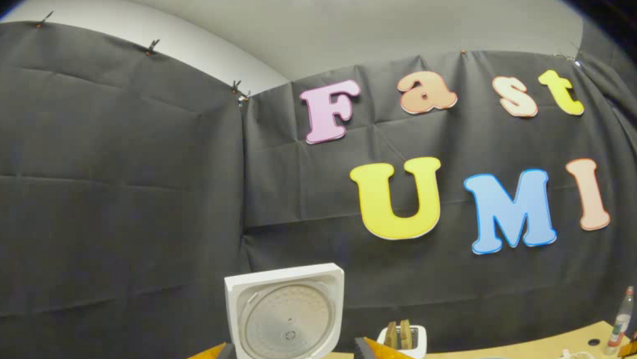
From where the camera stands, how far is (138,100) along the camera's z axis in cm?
87.9

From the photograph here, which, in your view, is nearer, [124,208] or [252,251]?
[124,208]

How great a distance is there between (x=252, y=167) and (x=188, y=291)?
0.78m

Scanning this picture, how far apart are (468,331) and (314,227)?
2.704 ft

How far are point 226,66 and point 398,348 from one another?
2.84m

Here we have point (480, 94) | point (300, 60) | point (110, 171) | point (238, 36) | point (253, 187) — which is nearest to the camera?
point (110, 171)

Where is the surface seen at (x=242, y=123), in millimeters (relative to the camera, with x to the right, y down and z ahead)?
(-443, -395, 1518)

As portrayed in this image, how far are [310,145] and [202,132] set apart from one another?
52.8cm

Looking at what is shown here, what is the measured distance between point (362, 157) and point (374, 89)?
0.41 metres

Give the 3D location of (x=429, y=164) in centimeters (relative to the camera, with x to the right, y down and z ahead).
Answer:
(43.9, -8.4, 99.1)

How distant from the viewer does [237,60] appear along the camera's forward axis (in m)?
2.62

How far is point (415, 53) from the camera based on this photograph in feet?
3.91

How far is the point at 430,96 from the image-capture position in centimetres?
106.8

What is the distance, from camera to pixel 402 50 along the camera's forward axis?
2.65 meters

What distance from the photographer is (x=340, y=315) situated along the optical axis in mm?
540

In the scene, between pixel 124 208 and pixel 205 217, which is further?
pixel 205 217

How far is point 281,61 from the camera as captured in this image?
306.1 centimetres

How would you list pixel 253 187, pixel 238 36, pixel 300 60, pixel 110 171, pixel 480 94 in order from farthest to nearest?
pixel 300 60 → pixel 238 36 → pixel 253 187 → pixel 480 94 → pixel 110 171

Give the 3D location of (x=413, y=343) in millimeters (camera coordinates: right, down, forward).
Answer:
(272, 475, 548)

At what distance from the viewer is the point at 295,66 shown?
3.18 meters

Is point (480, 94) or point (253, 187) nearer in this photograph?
point (480, 94)

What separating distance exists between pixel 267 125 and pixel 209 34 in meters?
1.93

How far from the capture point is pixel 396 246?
3.132ft
